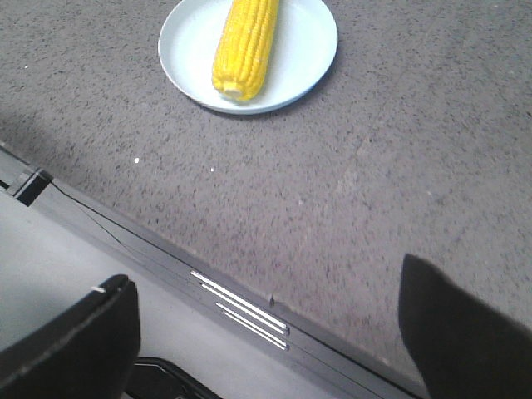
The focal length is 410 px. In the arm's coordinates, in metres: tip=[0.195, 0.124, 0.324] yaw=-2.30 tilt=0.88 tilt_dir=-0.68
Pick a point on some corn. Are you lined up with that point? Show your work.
Corn: pixel (244, 46)
Spot straight below the gripper: (291, 378)
Error right in the picture ~ -0.030 m
Error up in the picture ~ 0.276 m
Picture right, in the arm's axes = (cos(yaw), sin(yaw)) = (cos(-2.30), sin(-2.30)) = (-0.666, -0.746)
Picture up, in the arm's axes = (-sin(yaw), cos(yaw)) = (0.746, -0.666)
Move = error right * picture right + error up * picture up = -0.030 * (-0.666, -0.746) + 0.276 * (0.746, -0.666) = (0.226, -0.161) m
New position = tip + move = (0.195, 0.124) + (0.226, -0.161) = (0.421, -0.037) m
Distance to move = sqrt(0.226**2 + (-0.161)**2) = 0.277 m
Lined up (within 0.02 m)? 0.277 >= 0.02, so no
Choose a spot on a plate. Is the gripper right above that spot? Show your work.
Plate: pixel (305, 41)
Spot straight below the gripper: (291, 378)
Error right in the picture ~ 0.030 m
Error up in the picture ~ 0.326 m
Picture right, in the arm's axes = (cos(yaw), sin(yaw)) = (cos(-2.30), sin(-2.30)) = (-0.666, -0.746)
Picture up, in the arm's axes = (-sin(yaw), cos(yaw)) = (0.746, -0.666)
Move = error right * picture right + error up * picture up = 0.030 * (-0.666, -0.746) + 0.326 * (0.746, -0.666) = (0.223, -0.239) m
New position = tip + move = (0.195, 0.124) + (0.223, -0.239) = (0.418, -0.115) m
Distance to move = sqrt(0.223**2 + (-0.239)**2) = 0.327 m
Lined up (within 0.02 m)? 0.327 >= 0.02, so no
